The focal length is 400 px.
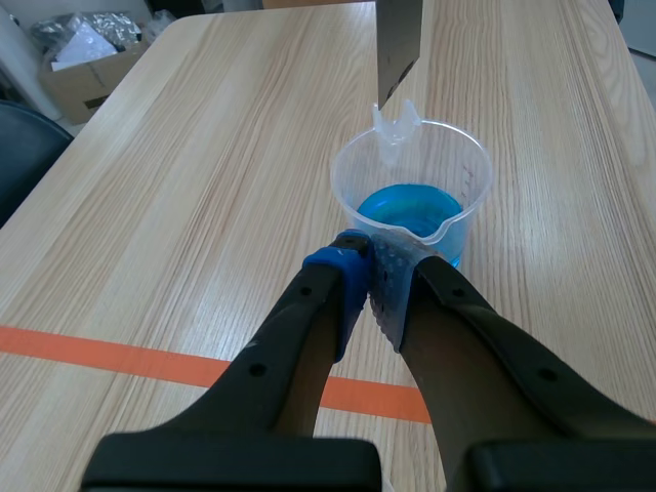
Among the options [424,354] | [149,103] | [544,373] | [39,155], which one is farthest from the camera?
[149,103]

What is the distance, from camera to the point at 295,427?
0.220 feet

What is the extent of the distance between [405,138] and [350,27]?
13.67 inches

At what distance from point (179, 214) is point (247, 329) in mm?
144

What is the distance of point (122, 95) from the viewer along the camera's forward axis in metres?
0.52

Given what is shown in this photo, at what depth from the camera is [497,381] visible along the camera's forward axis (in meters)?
0.07

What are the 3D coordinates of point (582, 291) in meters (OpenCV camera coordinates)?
(0.168, 0.026, 0.268)

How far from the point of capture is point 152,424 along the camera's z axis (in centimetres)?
25.7

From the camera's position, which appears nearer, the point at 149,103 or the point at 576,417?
the point at 576,417

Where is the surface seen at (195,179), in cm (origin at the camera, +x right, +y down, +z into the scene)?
(-13.4, -7.2, 39.5)

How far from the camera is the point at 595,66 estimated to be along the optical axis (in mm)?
410

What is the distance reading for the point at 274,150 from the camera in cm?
40.5

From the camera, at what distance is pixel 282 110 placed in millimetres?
445

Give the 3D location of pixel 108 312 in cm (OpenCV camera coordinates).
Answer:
(-17.6, 4.6, 31.5)

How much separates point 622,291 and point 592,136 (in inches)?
6.28

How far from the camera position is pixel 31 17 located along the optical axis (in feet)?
6.12

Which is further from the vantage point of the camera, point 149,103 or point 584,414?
point 149,103

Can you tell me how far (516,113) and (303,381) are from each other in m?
0.40

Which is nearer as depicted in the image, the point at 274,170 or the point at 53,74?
the point at 274,170

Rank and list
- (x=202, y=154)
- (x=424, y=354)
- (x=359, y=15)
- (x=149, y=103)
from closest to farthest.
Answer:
(x=424, y=354), (x=202, y=154), (x=149, y=103), (x=359, y=15)

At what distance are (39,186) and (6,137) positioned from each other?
2.65 inches

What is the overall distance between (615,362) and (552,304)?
47mm

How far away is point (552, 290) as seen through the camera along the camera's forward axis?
10.69 inches
